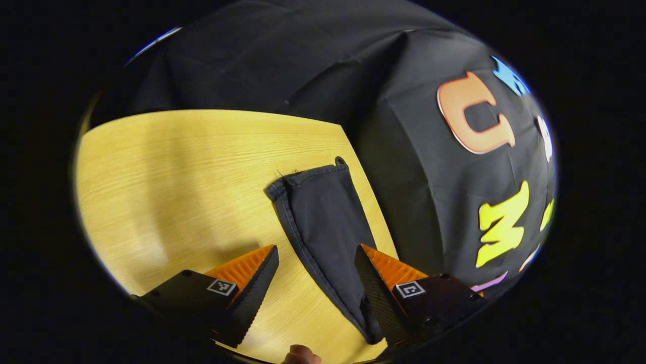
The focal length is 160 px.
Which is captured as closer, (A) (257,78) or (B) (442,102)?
(B) (442,102)

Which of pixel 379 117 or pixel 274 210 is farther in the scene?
pixel 379 117

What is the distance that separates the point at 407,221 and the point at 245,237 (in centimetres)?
49.3

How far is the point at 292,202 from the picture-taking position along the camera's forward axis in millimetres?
213

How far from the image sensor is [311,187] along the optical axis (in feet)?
0.828

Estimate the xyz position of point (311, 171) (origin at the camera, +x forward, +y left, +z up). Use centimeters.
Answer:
(26.3, 1.7, 2.7)

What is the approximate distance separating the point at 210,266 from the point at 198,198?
7.6cm

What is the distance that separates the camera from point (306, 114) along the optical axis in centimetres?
56.3

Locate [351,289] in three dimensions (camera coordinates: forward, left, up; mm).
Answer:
(227, -53, -209)

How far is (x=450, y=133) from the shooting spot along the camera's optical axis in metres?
0.334

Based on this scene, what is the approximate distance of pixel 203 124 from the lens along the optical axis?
15.1cm

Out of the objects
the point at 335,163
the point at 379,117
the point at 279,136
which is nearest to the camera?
the point at 279,136

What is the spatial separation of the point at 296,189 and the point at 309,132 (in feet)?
0.611

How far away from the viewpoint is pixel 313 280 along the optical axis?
191 mm

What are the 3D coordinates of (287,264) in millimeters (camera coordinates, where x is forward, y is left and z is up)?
(175, 42, -111)

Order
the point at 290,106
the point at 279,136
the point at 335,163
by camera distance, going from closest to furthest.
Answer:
the point at 279,136 < the point at 335,163 < the point at 290,106

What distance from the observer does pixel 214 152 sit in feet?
0.514

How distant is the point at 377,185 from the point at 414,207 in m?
0.147

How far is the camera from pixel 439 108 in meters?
0.326

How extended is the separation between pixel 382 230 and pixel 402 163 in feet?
0.785

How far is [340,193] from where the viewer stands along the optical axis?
31.5cm
